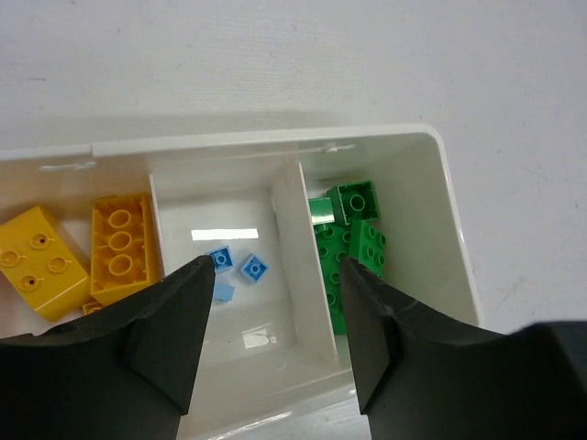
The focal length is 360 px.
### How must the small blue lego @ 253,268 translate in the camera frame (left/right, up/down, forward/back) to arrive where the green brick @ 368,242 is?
Right by 8.4 cm, then up by 1.9 cm, then forward by 0.1 cm.

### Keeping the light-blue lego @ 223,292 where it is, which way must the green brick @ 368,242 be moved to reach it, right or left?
Left.

